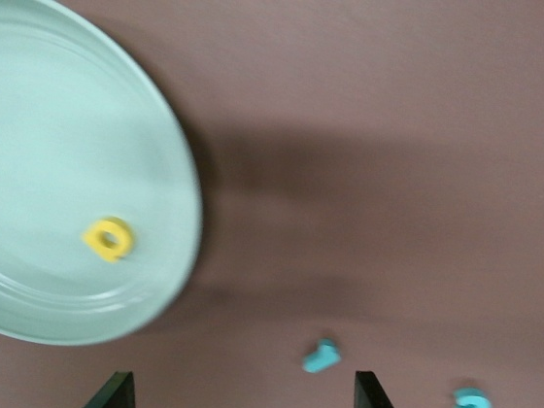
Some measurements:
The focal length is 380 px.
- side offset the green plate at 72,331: 116 mm left
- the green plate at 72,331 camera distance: 240 mm
